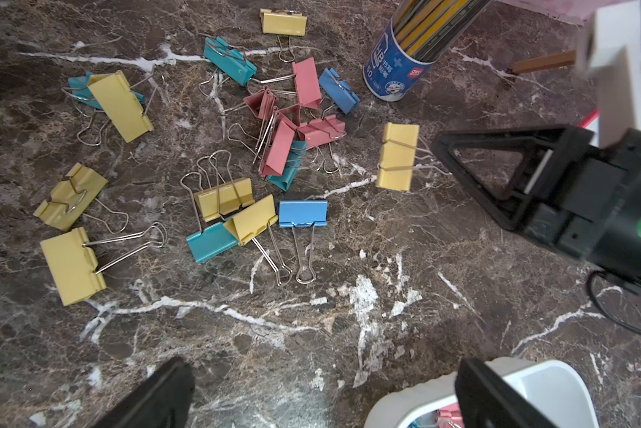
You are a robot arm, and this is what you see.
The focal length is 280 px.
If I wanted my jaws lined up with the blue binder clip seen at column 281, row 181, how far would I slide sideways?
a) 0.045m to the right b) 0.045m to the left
b) 0.045m to the left
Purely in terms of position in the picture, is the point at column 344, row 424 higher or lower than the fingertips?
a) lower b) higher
a) lower
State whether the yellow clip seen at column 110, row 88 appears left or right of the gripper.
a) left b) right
a) left
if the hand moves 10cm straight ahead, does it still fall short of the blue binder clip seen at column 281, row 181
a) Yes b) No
a) Yes
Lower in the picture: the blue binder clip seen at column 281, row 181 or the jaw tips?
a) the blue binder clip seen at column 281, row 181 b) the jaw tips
b) the jaw tips
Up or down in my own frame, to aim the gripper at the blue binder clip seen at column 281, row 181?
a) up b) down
b) down
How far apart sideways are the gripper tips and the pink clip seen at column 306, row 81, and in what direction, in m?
0.020m to the left
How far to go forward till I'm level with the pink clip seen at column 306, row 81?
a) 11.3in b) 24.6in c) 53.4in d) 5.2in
a) 11.3in
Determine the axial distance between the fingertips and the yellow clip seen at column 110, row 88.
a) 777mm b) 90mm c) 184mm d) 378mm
c) 184mm
